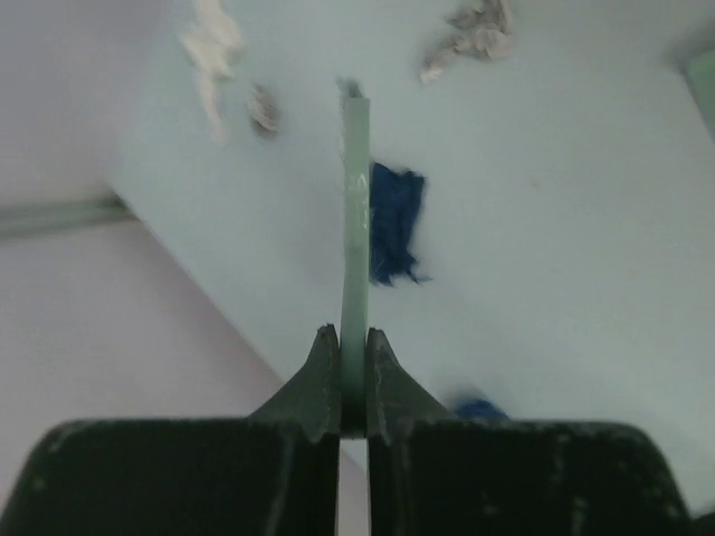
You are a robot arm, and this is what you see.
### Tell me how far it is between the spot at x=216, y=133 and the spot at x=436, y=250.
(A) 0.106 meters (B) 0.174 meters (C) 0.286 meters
(C)

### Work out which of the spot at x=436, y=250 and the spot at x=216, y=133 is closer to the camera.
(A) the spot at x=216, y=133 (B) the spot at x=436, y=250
(B)

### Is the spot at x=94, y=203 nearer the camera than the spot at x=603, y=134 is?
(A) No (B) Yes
(A)

